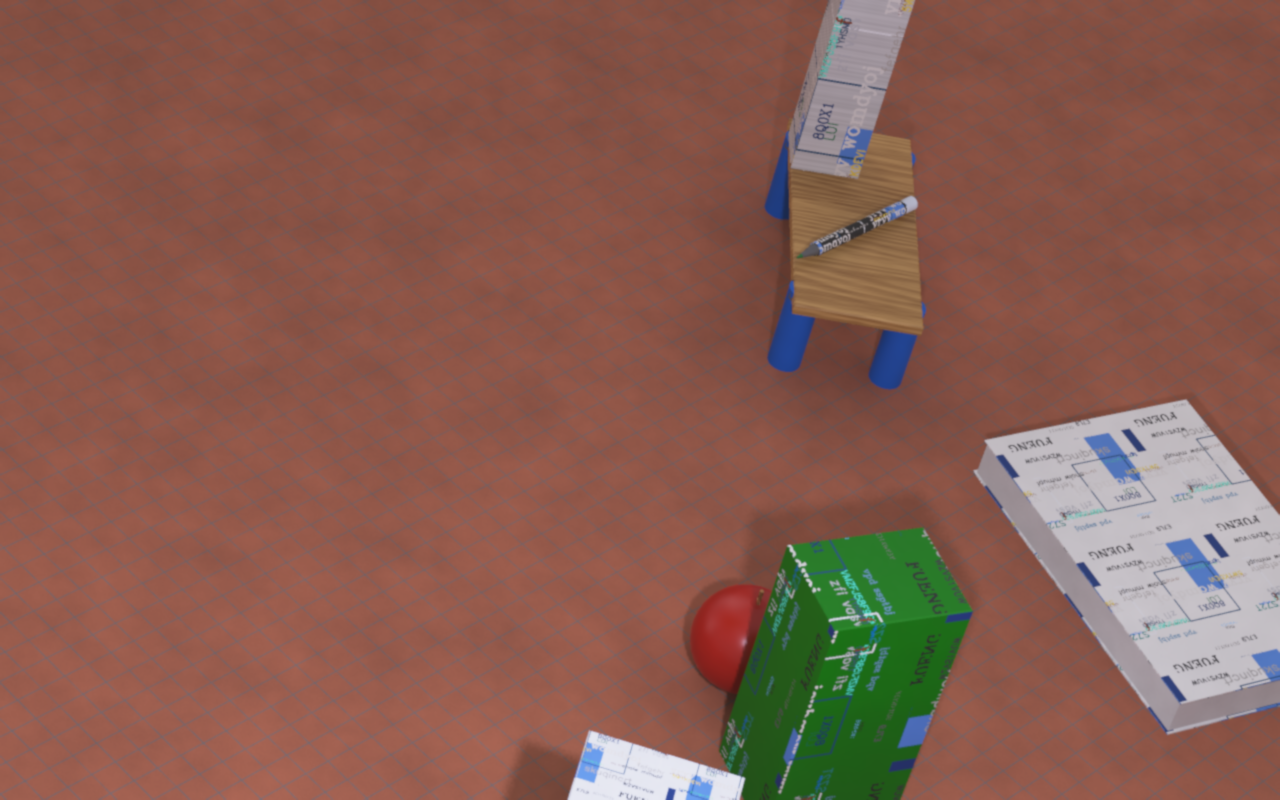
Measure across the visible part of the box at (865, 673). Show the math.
Actual size ≈ 10.4 cm
Edges: (756, 637), (939, 698)
Size in pixels = √((939 - 756)² + (698 - 637)²) = 193 px
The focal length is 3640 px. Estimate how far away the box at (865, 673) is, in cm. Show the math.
Distance = focal length · actual size / size in pixels = 3640 · 10.4 / 193 = 196.1 cm
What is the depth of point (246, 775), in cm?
194.7
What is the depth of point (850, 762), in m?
1.97
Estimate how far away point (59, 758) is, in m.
1.93
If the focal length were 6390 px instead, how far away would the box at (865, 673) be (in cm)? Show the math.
Distance = focal length · actual size / size in pixels = 6390 · 10.4 / 193 = 344.3 cm
